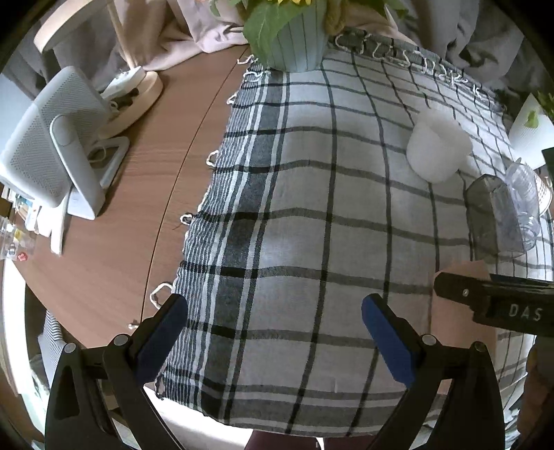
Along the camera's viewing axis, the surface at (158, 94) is 28.0 cm out.
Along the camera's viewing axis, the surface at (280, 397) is 14.6 cm out.
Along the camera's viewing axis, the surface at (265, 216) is 19.4 cm out.
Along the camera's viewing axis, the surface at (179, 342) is 16.8 cm out.
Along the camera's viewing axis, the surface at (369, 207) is 18.9 cm out.
